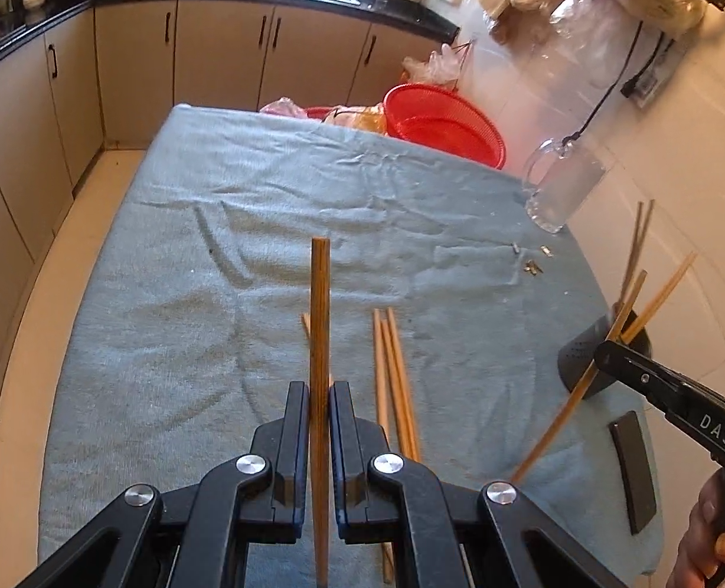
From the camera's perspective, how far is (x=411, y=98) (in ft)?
2.905

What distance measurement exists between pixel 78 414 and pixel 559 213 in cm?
69.0

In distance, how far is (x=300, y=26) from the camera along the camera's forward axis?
107.2cm

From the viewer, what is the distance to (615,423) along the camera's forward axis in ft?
1.182

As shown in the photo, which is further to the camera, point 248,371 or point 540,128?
point 540,128

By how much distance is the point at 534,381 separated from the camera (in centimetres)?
36.4

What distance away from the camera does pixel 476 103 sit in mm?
1078

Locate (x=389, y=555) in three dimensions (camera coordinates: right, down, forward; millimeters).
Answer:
(25, 188, 213)

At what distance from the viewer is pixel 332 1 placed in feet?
3.333

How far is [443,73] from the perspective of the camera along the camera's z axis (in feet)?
3.553

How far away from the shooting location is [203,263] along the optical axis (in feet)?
1.016

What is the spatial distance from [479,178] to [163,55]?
1290mm

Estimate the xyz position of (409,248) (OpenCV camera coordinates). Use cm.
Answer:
(5.4, -5.2, 41.2)

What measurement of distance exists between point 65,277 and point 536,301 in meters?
1.326

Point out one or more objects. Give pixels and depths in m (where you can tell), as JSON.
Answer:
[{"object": "blue towel", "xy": [181, 354], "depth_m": 0.255}, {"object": "dark cup", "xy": [585, 356], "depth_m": 0.353}, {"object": "wooden chopstick", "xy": [321, 307]}]

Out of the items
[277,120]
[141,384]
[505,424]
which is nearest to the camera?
[141,384]

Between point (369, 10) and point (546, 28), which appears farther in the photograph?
point (369, 10)

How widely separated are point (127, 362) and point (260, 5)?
1.340 m
